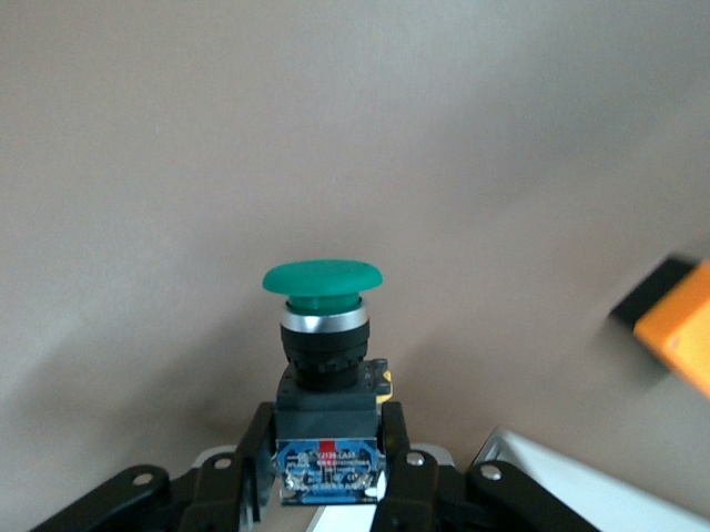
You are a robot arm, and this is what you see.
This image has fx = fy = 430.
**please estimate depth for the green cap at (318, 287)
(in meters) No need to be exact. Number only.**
0.13

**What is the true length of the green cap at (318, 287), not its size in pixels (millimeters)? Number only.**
36

